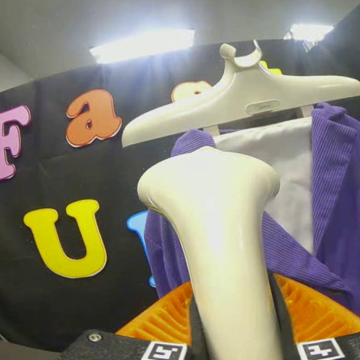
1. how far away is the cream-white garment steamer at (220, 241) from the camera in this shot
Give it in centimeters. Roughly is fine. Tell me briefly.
13 cm.
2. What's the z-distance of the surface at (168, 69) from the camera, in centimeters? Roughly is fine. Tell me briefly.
Roughly 101 cm from the viewpoint.
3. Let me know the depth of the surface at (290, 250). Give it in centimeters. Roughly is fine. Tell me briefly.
Approximately 28 cm.
